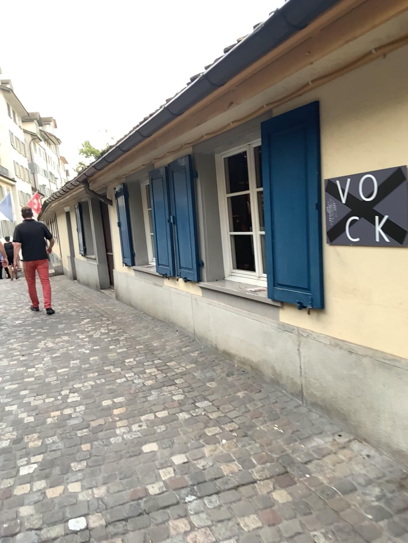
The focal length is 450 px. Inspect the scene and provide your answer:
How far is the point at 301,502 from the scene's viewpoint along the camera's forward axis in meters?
2.15

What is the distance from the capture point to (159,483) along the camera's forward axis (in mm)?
2357

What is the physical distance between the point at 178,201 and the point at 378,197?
2722 mm

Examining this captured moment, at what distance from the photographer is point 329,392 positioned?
283 cm

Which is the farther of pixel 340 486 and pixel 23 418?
pixel 23 418

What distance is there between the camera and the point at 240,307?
3.85 metres

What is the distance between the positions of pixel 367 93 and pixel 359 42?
34 cm

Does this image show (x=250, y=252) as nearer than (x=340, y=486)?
No

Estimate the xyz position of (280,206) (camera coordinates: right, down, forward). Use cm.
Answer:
(51, -43, 306)

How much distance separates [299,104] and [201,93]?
0.68 m

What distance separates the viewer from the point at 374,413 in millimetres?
2473

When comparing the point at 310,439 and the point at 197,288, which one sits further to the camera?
the point at 197,288

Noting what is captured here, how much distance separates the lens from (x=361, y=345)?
8.27 ft

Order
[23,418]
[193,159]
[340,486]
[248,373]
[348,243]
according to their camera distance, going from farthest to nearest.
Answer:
[193,159]
[248,373]
[23,418]
[348,243]
[340,486]

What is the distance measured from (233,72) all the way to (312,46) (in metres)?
0.55

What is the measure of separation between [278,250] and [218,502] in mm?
1635

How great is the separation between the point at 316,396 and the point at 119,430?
1.31 meters

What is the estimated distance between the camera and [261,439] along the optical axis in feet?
8.89

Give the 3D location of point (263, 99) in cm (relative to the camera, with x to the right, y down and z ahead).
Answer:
(37, -109, 289)

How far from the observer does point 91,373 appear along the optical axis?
4105 mm

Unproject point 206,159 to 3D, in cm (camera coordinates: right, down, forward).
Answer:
(1, -106, 434)

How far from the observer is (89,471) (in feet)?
8.30

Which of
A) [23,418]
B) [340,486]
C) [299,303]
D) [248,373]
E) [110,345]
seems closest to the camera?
[340,486]
